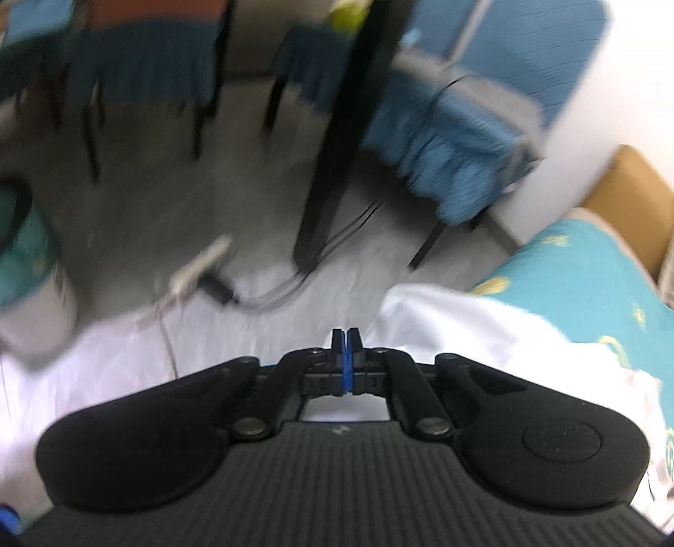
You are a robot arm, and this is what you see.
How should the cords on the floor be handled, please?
Gently, without tugging or snagging them.
Which has the lower depth value, the teal cloth located at (591, 278) or the spot at pixel (469, 391)?
The spot at pixel (469, 391).
how far is it the spot at pixel (244, 127) to the teal cloth located at (591, 278)
Roughly is fine.
1.09 m.
Has the spot at pixel (521, 293) got more than 0.4 m of space between it and the camera? Reply YES or NO.
NO.
closest to cam between the spot at pixel (551, 169) and the spot at pixel (461, 200)?
The spot at pixel (461, 200).
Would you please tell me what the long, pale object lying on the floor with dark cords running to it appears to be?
It appears to be a power strip.
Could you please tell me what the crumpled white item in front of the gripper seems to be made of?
It seems to be made of soft fabric.
